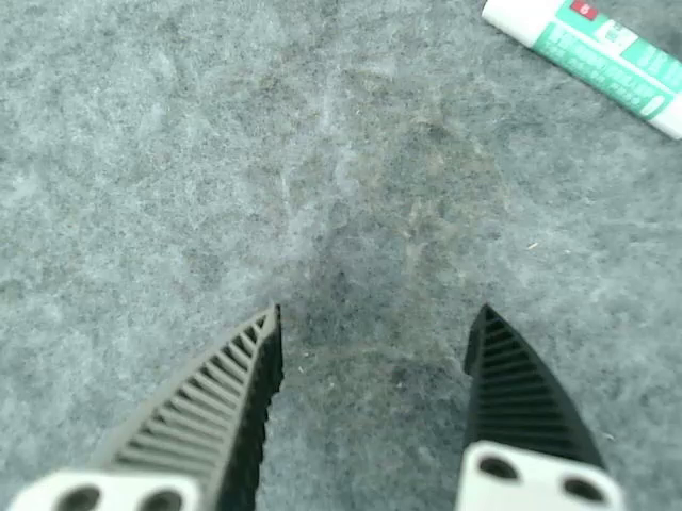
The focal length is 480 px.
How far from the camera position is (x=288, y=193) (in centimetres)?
14.9

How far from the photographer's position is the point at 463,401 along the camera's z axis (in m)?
0.136

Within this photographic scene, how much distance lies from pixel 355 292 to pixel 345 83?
6.7cm

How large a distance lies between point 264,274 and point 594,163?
105mm

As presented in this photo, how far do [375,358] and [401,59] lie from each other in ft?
0.311

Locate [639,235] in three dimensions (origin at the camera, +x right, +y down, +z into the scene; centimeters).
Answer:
(8.8, -0.7, 14.2)

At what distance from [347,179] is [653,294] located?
0.095 meters

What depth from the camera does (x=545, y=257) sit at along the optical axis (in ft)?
0.465

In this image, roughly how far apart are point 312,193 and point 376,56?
50 millimetres

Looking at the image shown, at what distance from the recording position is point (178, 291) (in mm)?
145

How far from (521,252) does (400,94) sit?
6.2cm

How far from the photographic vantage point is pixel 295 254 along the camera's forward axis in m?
0.146

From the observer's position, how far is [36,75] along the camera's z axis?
16.2 cm

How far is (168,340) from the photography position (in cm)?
14.3

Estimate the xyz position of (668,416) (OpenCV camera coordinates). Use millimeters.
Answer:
(91, 44, 132)

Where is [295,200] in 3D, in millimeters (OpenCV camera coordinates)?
(-13, -18, 149)

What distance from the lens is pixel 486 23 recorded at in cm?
15.6

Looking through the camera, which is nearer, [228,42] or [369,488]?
[369,488]

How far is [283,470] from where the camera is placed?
0.135 metres
